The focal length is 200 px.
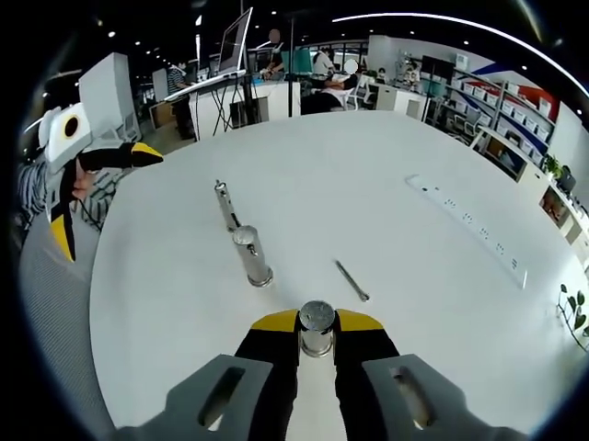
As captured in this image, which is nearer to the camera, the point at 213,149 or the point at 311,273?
the point at 311,273

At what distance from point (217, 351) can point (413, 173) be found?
423 millimetres

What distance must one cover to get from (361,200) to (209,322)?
247mm

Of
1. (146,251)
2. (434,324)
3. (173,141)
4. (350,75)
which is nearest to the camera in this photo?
(434,324)

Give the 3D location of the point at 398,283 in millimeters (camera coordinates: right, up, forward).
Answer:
(97, -62, 182)

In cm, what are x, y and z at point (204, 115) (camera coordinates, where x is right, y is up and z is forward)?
(-102.4, 110.1, 153.4)

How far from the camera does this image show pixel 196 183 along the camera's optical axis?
30.9 cm

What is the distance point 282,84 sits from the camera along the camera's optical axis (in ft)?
5.157

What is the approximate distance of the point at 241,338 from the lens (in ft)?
0.469

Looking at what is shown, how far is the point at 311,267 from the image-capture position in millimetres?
197

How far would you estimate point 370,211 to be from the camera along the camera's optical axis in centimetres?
25.7

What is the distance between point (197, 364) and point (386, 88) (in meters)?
3.630

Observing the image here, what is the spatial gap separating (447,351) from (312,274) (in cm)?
16.9

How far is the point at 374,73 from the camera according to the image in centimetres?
310.5

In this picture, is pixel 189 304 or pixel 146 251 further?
pixel 146 251

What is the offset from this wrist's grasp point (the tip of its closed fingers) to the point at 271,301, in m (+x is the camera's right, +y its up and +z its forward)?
(-0.036, -0.011, 0.045)

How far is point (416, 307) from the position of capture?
0.529ft

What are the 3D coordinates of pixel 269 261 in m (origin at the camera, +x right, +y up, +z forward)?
(-0.040, -0.039, 0.202)

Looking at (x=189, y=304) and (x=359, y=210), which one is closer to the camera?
(x=189, y=304)

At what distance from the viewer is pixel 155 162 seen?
17.4 cm

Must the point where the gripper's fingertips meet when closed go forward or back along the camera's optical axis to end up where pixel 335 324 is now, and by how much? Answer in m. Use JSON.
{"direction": "back", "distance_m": 0.029}

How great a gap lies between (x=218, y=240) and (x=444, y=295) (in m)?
0.274

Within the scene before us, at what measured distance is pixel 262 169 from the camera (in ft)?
1.091

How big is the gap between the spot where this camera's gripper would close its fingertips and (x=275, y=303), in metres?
0.056

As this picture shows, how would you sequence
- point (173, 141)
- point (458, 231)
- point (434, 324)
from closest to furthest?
point (434, 324)
point (458, 231)
point (173, 141)

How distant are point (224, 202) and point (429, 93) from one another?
4.146 m

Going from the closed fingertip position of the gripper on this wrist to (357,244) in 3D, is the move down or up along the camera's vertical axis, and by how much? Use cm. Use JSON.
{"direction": "up", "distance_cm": 3.8}
